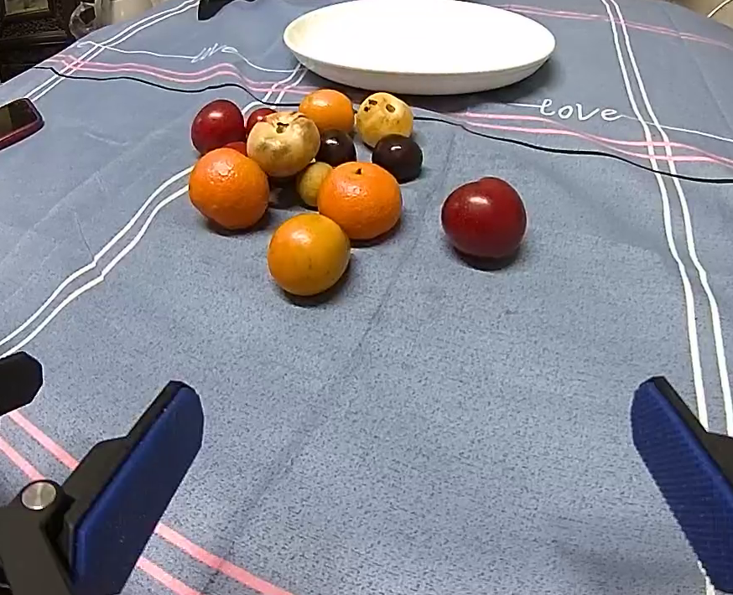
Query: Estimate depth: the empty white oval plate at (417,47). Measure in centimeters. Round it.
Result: The empty white oval plate at (417,47) appears at a camera distance of 47 cm.
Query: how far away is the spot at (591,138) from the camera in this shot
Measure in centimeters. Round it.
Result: Seen from the camera, the spot at (591,138) lies at a depth of 33 cm.
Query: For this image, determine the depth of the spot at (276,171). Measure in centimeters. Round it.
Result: The spot at (276,171) sits 28 cm from the camera.
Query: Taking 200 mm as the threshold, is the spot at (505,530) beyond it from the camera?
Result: No.
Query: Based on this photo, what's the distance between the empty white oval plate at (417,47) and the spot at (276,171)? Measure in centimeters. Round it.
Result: The real-world distance between the empty white oval plate at (417,47) and the spot at (276,171) is approximately 28 cm.
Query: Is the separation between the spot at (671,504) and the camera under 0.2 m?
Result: Yes.
